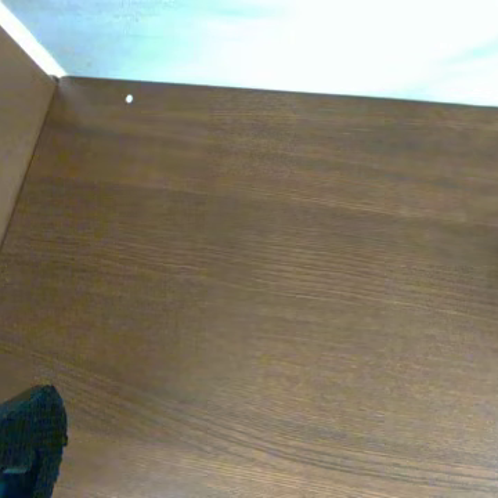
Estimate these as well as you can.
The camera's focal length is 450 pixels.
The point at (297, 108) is 0.0 cm above the table.
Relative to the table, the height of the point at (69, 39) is 6.8 cm.
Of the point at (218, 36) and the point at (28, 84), the point at (28, 84) is lower.
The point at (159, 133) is 0.0 cm above the table.
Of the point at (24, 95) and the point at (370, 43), the point at (370, 43) is higher.
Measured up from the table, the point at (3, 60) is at 8.0 cm.
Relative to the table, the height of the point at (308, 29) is 10.6 cm.
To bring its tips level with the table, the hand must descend 37.6 cm.
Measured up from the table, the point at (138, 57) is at 4.5 cm.
